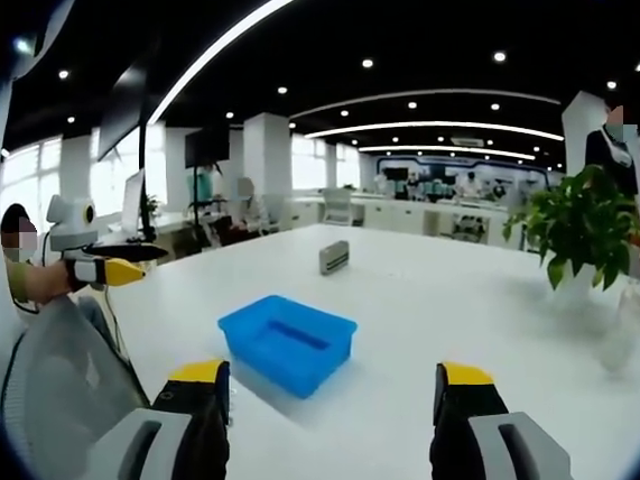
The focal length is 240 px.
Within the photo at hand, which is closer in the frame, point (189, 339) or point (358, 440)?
point (358, 440)

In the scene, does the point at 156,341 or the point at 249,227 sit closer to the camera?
the point at 156,341

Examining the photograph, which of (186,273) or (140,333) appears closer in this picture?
(140,333)

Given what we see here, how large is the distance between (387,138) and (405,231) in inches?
148.24

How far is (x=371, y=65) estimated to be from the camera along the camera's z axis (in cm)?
247.5

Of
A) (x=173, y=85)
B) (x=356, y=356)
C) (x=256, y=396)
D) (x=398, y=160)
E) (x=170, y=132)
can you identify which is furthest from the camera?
(x=398, y=160)

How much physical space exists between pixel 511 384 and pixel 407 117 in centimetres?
520.3

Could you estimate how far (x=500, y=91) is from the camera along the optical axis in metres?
2.21

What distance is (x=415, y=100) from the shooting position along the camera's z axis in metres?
3.42

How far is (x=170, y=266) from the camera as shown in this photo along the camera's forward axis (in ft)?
2.30

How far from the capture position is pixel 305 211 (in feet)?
12.20

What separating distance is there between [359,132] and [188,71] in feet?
14.50

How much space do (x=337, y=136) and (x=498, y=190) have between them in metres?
4.03

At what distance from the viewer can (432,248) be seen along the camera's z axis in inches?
33.54

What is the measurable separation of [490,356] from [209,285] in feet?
2.04

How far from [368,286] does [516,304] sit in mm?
365

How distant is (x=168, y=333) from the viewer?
341 mm

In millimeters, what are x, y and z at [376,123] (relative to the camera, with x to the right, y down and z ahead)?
(1213, -2588, 4708)

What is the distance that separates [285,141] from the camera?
435.1 cm

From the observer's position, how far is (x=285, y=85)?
9.722 ft

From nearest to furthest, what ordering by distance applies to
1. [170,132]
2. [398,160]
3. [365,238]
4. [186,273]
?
[186,273]
[365,238]
[170,132]
[398,160]

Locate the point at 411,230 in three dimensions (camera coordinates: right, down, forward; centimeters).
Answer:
(107.0, -11.7, 262.0)

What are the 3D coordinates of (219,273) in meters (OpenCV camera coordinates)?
(-0.293, 0.094, 0.640)
